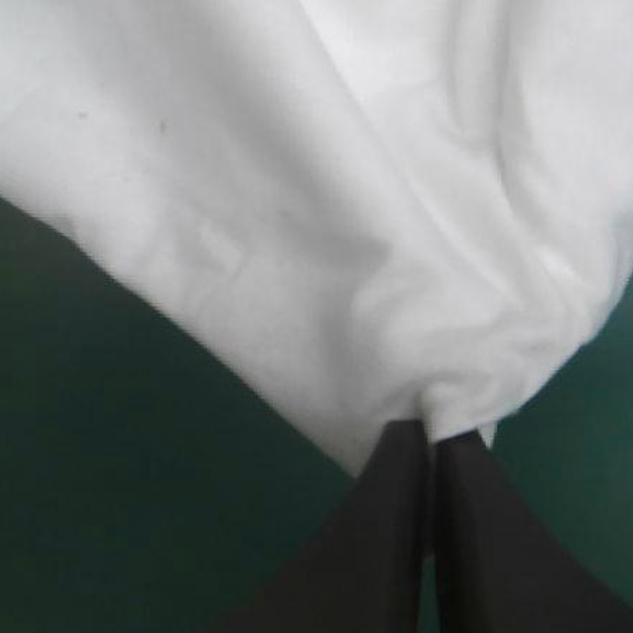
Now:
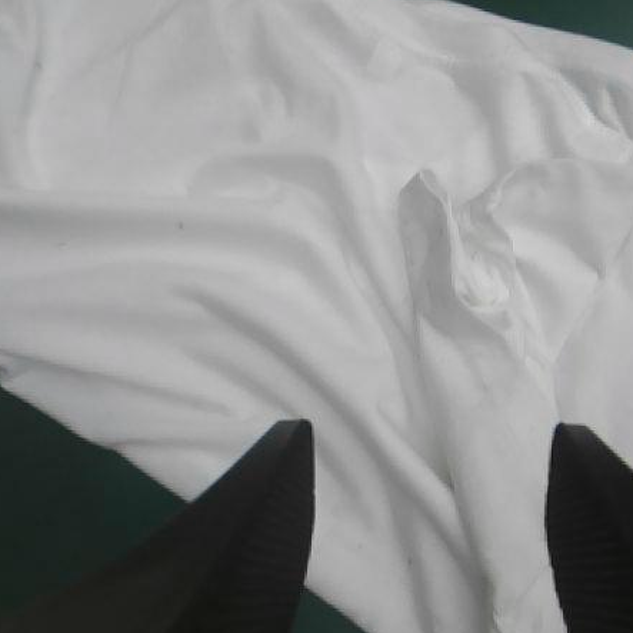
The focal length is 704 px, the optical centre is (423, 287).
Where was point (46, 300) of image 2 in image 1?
out of view
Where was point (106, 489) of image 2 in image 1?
out of view
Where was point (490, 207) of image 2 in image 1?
out of view
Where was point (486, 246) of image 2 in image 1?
out of view
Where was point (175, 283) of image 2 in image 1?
out of view
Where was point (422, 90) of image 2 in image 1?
out of view
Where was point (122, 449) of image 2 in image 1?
out of view
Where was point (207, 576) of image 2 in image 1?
on the gripper
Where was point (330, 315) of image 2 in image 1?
out of view
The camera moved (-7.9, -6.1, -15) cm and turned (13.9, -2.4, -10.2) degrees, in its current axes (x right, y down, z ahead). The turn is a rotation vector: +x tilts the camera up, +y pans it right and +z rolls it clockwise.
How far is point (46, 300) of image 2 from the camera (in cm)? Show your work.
Same point in image 1: out of view, so can't triangulate
Depth by eye ~ 38.3 cm
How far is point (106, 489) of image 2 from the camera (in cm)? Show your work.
Same point in image 1: out of view, so can't triangulate
Depth by eye ~ 36.8 cm
